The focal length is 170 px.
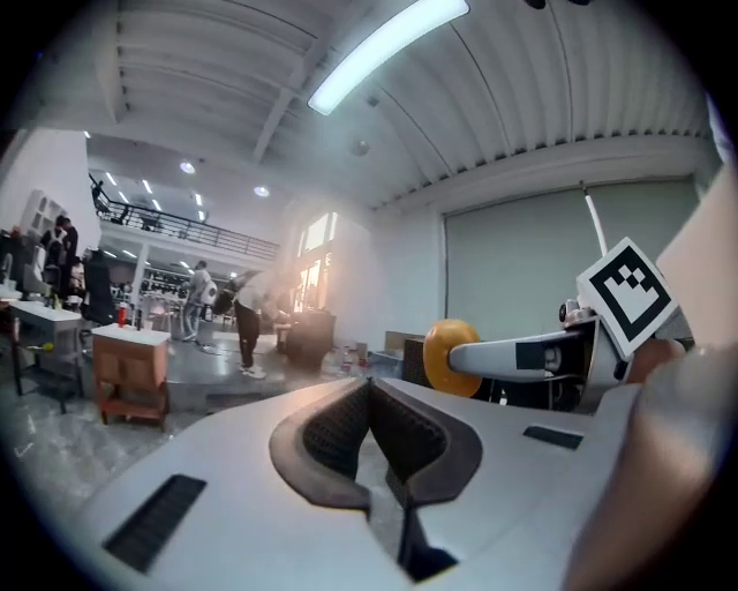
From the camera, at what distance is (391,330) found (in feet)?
7.951

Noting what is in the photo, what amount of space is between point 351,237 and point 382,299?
5.425 feet

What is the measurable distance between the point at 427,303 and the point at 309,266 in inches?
166.52

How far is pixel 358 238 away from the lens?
337.2 cm

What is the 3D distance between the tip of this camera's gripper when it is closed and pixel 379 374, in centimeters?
177.0

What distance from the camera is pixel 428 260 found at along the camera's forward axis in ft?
7.220

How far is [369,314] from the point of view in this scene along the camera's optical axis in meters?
2.793

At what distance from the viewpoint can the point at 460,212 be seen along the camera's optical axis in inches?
86.63

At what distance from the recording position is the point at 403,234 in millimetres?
2582

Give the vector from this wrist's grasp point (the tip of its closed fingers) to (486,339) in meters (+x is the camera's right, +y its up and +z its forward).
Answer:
(1.315, -0.478, 1.634)

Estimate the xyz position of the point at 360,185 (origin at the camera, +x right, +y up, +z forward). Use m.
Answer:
(-0.128, 1.606, 2.382)

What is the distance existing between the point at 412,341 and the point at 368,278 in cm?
201.3

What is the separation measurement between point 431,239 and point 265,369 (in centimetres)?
304.1

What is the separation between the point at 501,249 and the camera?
5.808ft

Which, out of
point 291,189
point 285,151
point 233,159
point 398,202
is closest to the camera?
point 233,159

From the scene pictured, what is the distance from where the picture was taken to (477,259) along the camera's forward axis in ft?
6.439

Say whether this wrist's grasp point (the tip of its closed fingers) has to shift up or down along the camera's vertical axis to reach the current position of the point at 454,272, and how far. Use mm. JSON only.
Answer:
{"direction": "up", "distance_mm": 314}

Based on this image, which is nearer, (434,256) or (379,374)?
(379,374)

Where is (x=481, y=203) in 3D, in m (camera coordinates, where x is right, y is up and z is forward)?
(1.520, 1.209, 1.996)

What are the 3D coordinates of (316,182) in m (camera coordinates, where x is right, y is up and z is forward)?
(-0.733, 1.542, 2.178)

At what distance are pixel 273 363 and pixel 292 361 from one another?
1.275 ft

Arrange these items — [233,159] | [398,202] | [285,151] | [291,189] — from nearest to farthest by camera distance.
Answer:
[233,159] → [285,151] → [291,189] → [398,202]

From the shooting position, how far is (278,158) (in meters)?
1.746

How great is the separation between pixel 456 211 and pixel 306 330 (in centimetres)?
279.4

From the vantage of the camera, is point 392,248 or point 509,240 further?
point 392,248

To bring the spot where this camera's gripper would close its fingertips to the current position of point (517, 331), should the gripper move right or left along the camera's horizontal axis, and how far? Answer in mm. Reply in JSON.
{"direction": "right", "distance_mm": 1566}
